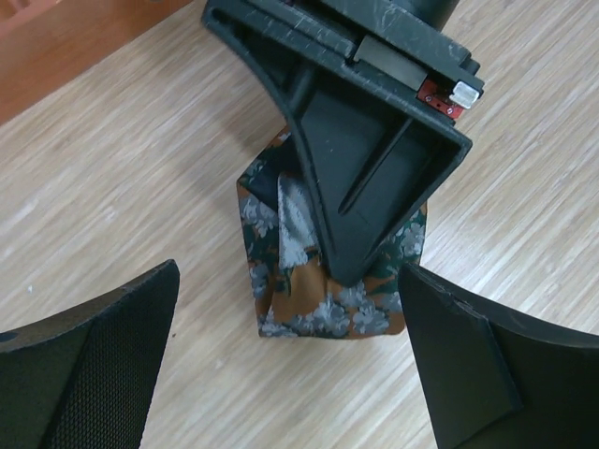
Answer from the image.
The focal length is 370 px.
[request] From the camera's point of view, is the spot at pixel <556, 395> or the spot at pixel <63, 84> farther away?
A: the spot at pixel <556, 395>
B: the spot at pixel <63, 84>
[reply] B
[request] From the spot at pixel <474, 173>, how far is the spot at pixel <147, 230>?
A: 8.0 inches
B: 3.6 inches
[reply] A
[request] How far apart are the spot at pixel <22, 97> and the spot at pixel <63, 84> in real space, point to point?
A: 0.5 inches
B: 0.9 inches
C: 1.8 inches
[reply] B
